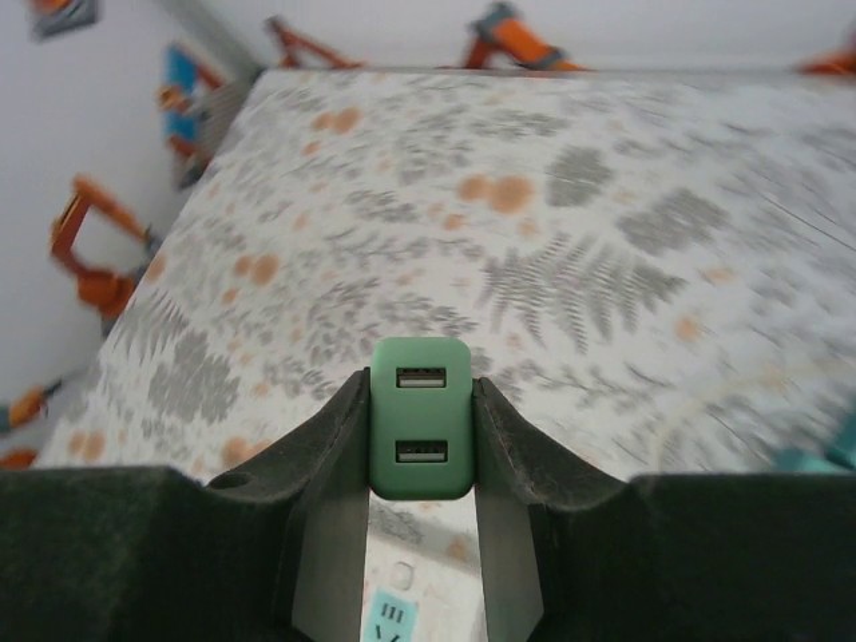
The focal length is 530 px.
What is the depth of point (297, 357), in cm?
52.2
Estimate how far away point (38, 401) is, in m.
0.728
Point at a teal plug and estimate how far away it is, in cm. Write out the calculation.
Location: (420, 442)
Edge pixels: (421, 339), (421, 499)
Size in the image = 499 - 339 = 160 px
Actual size ≈ 3.9 cm
Distance from the camera = focal length * actual size / size in the image = 530 * 3.9 / 160 = 12.9 cm
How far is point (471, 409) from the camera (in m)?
0.126
